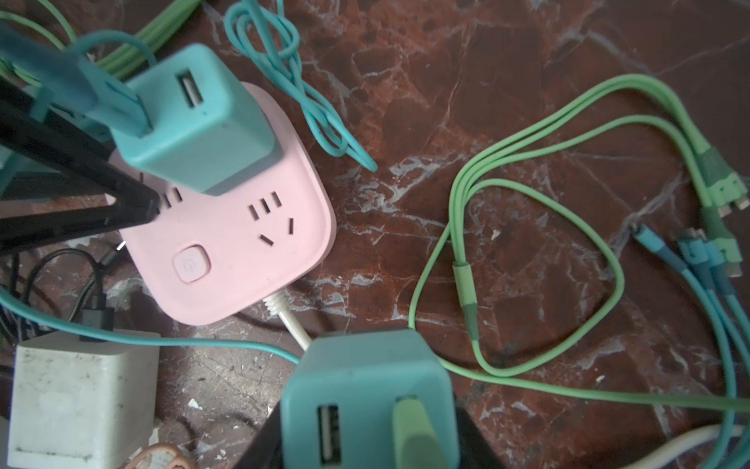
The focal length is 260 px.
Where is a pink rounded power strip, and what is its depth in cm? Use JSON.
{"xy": [222, 249], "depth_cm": 13.0}
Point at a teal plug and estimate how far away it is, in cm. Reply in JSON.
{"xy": [209, 145], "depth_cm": 9.1}
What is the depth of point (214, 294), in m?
0.130
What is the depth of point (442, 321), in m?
0.159
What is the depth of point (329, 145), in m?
0.149
